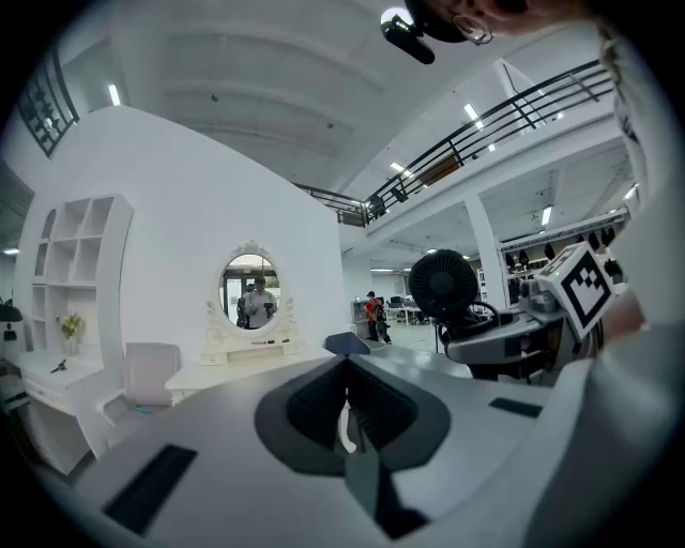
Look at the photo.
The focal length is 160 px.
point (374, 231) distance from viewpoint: 3.71 m
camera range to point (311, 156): 4.22 m
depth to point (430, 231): 3.50 m
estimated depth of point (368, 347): 1.32 m
